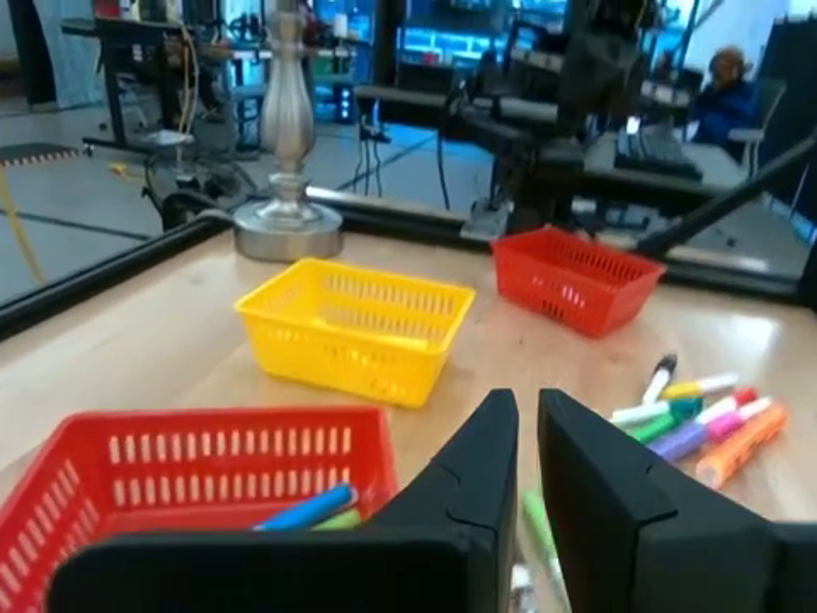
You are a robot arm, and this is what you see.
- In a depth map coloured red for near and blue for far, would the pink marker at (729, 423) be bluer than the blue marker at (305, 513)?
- yes
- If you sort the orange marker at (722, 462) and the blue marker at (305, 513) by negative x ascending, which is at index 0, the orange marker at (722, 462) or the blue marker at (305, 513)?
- the orange marker
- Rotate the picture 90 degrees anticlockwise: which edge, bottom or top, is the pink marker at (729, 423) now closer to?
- top
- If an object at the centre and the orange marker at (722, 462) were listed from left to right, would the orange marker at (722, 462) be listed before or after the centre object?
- after
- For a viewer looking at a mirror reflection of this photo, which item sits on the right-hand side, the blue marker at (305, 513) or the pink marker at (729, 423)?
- the blue marker
